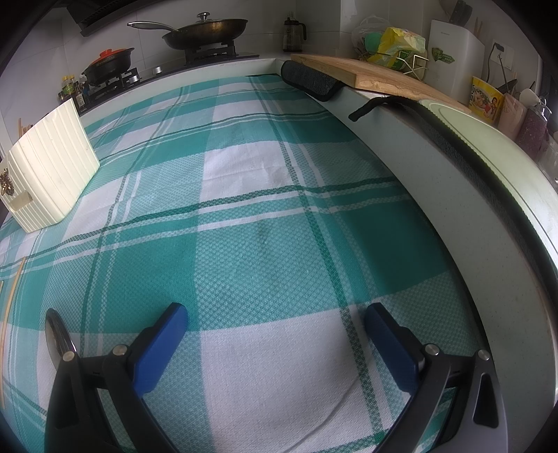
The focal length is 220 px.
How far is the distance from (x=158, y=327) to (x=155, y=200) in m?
0.128

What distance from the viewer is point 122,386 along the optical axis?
0.043 meters

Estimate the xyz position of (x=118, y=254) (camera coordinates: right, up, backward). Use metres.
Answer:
(-0.123, -0.010, -0.135)

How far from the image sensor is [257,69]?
0.438 metres

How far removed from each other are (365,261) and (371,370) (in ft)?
0.217

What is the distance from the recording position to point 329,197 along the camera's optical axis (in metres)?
0.160

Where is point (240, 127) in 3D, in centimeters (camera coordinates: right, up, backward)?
(-4.5, 14.4, -24.2)

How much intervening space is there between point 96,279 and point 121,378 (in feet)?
0.382

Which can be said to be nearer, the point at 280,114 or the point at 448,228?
the point at 448,228

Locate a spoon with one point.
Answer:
(56, 335)

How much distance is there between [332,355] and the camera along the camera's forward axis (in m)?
0.094

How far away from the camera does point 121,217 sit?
0.158m

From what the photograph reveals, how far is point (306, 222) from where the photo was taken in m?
0.146

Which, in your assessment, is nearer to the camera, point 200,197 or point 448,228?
point 448,228

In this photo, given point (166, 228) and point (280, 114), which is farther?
point (280, 114)

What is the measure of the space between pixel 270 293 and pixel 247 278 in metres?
0.016

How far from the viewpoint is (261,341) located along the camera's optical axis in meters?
0.100

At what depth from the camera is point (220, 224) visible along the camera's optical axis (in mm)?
147
